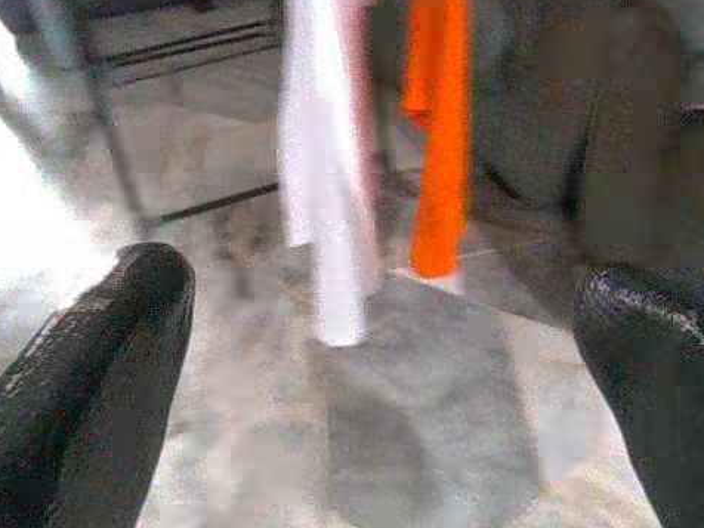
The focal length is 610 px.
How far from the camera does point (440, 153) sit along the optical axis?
2.359 ft

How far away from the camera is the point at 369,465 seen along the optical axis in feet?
2.720

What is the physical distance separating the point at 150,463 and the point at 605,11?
902 mm

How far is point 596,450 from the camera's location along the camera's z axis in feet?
2.727

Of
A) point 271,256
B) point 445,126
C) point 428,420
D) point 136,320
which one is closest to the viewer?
point 136,320

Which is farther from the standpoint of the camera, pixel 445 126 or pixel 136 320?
pixel 445 126

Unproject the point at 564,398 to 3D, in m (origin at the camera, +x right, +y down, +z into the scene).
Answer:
(0.308, 0.195, 0.886)

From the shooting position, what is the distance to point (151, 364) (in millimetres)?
80

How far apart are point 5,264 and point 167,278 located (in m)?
1.217

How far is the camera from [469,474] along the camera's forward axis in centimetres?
81.5

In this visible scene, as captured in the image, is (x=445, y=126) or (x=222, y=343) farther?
(x=222, y=343)

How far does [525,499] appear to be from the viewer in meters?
0.789

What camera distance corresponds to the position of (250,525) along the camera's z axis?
778 millimetres

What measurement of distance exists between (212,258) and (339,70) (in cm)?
55.5

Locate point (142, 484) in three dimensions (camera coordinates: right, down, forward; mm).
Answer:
(-27, 29, 81)

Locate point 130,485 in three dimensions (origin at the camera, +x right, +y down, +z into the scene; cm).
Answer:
(-2.7, 2.7, 7.6)

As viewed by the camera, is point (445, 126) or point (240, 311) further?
point (240, 311)

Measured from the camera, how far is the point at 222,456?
0.846 m

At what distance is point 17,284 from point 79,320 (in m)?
1.171

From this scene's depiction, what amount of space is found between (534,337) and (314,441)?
1.241 feet

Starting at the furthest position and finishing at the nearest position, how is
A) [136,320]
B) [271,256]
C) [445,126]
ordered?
[271,256] > [445,126] > [136,320]

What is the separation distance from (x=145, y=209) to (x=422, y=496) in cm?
78.8

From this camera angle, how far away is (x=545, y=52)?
0.910 metres
